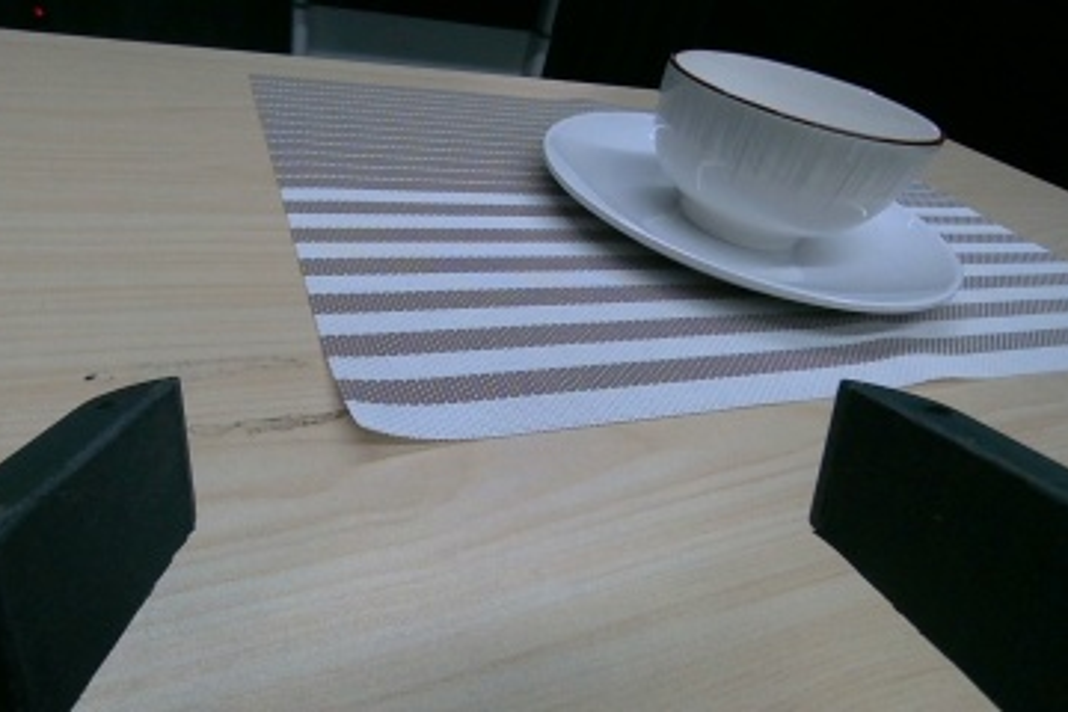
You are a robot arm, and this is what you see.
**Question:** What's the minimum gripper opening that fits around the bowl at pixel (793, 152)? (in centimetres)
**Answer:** Approx. 9.9 centimetres

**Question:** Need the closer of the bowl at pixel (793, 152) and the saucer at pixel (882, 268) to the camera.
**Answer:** The bowl

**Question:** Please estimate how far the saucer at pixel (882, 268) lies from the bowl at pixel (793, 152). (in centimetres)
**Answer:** Approx. 9.7 centimetres

